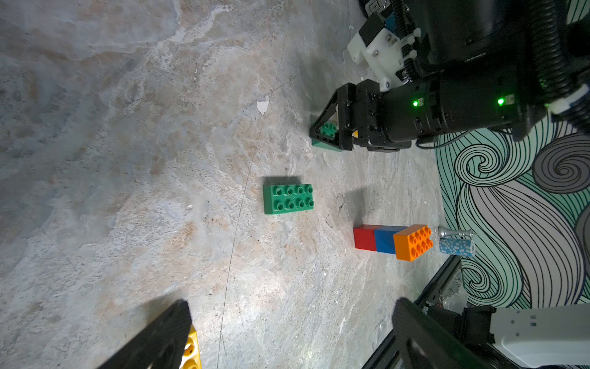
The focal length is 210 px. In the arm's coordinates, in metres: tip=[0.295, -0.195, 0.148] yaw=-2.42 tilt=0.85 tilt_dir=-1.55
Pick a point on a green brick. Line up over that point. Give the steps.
Green brick: pixel (285, 197)
Spot straight below the gripper: (208, 259)
Gap right in the picture ≈ 0.082 m
Gap up in the picture ≈ 0.062 m
Picture right, in the arm's axes = (cos(yaw), sin(yaw)) = (cos(-2.42), sin(-2.42)) = (-0.751, -0.661)
Picture up, in the arm's axes = (-sin(yaw), cos(yaw)) = (0.661, -0.751)
Move = gap right × picture right + gap up × picture up = 0.082 × (-0.751, -0.661) + 0.062 × (0.661, -0.751) = (-0.021, -0.101) m
New position = tip + move = (0.295, -0.195) + (-0.021, -0.101) = (0.274, -0.296) m
Distance to move = √((-0.021)² + (-0.101)²) = 0.103 m
Lined up already (within 0.02 m)? 0.103 ≥ 0.02, so no
